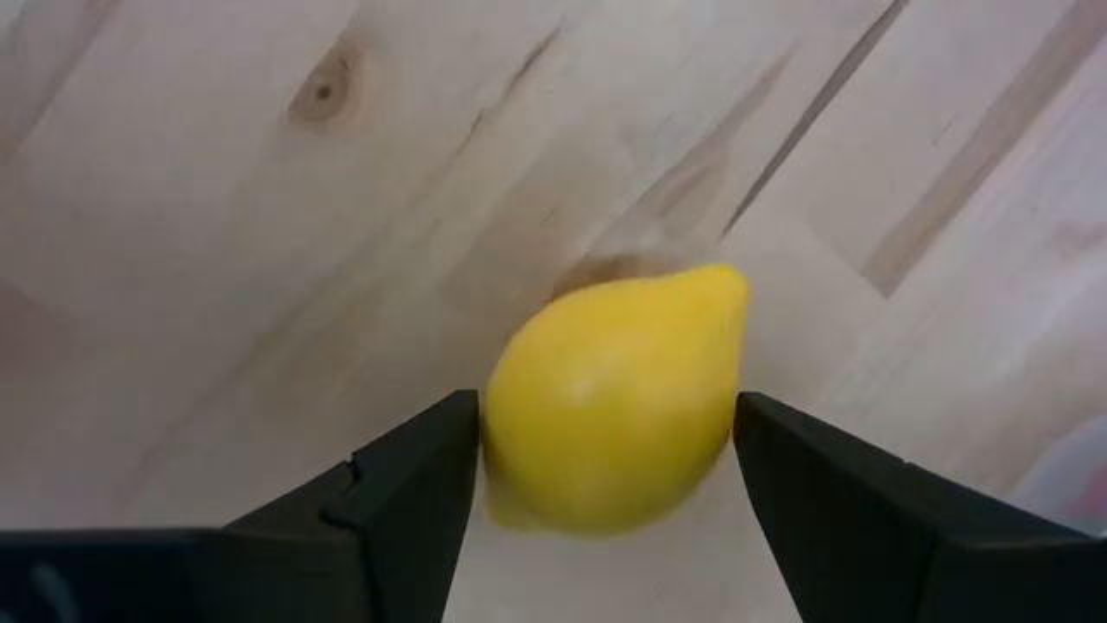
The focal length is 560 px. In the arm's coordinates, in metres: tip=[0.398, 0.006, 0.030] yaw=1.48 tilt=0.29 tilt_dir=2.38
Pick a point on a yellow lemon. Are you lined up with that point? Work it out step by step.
Yellow lemon: pixel (616, 390)
Spot straight below the gripper: (610, 414)
Error right in the picture ~ -0.003 m
Error up in the picture ~ 0.008 m
Picture right, in the arm's axes = (cos(yaw), sin(yaw)) = (cos(1.48), sin(1.48)) = (0.091, 0.996)
Picture up, in the arm's axes = (-sin(yaw), cos(yaw)) = (-0.996, 0.091)
Move = error right * picture right + error up * picture up = -0.003 * (0.091, 0.996) + 0.008 * (-0.996, 0.091) = (-0.008, -0.002) m
New position = tip + move = (0.398, 0.006) + (-0.008, -0.002) = (0.390, 0.004) m
Length of the move = sqrt((-0.008)**2 + (-0.002)**2) = 0.008 m
Lined up (within 0.02 m)? 0.008 < 0.02, so yes
